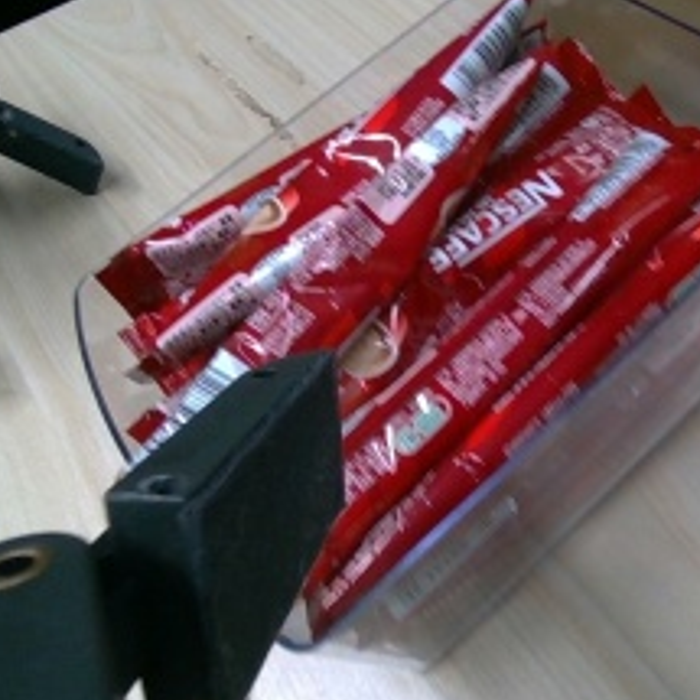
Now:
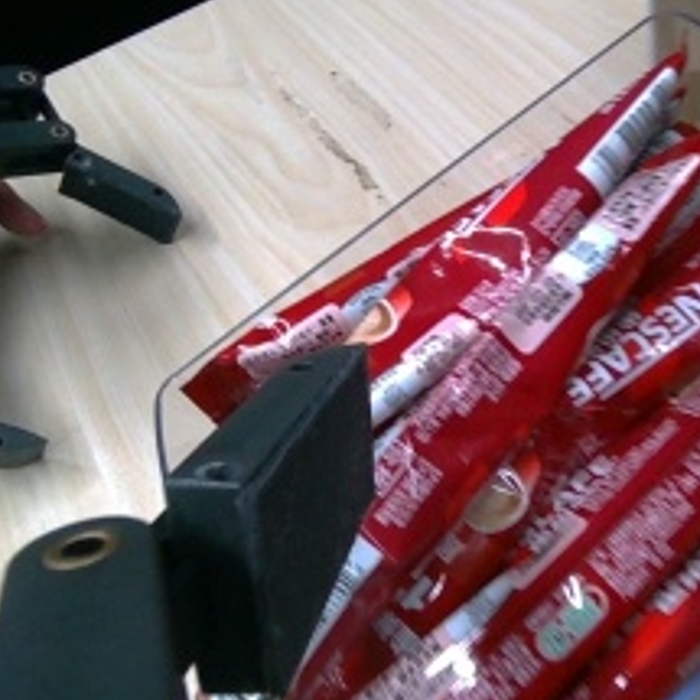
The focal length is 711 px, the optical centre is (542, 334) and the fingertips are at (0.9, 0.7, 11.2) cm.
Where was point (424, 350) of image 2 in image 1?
[308, 234]
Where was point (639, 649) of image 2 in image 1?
[475, 438]
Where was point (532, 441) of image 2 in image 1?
[399, 302]
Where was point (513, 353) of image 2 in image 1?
[376, 223]
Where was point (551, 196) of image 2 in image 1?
[418, 106]
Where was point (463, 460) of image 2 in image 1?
[334, 307]
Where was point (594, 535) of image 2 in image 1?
[441, 358]
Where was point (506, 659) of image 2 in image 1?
[367, 455]
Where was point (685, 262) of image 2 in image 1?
[534, 155]
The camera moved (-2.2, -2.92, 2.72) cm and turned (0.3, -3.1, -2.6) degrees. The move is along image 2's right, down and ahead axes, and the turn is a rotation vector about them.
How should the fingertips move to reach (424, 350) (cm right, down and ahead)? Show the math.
In image 1: (308, 234)
Lens distortion: small
Without the rotation = (308, 234) rotated by (-0.3, 3.1, 2.6) degrees = (355, 230)
Shift in y = 230 - 350 = -120 px
Pixels from centre = 230 - 334 = -104 px
Depth = (focal length * move down - pixels from centre * move ahead) / shift = (711 * (-2.92) - (-104) * 2.72) / (-120) = (-2076.12 - (-282.88)) / (-120) = -1793.24 / (-120) = 14.9 cm
Right of the camera = (x - centre x) * depth / focal length = (424 - 542) * 14.9 / 711 = -2.5 cm
Down from the camera = (y - centre y) * depth / focal length = (350 - 334) * 14.9 / 711 = 0.3 cm
From the fingertips = (right, down, depth) - fingertips = (-2.5, 0.3, 14.9) - (0.9, 0.7, 11.2) = (-3.4, -0.4, 3.7) cm
Between the fingers? no
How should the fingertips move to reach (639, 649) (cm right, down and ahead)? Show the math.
In image 1: (475, 438)
Lens distortion: small
Without the rotation = (475, 438) rotated by (-0.3, 3.1, 2.6) degrees = (509, 439)
Shift in y = 439 - 649 = -210 px
Pixels from centre = 439 - 334 = 105 px
Depth = (focal length * move down - pixels from centre * move ahead) / shift = (711 * (-2.92) - 105 * 2.72) / (-210) = (-2076.12 - 285.6) / (-210) = -2361.72 / (-210) = 11.2 cm
Right of the camera = (x - centre x) * depth / focal length = (639 - 542) * 11.2 / 711 = 1.5 cm
Down from the camera = (y - centre y) * depth / focal length = (649 - 334) * 11.2 / 711 = 5.0 cm
From the fingertips = (right, down, depth) - fingertips = (1.5, 5.0, 11.2) - (0.9, 0.7, 11.2) = (0.6, 4.3, 0.0) cm
Between the fingers? no
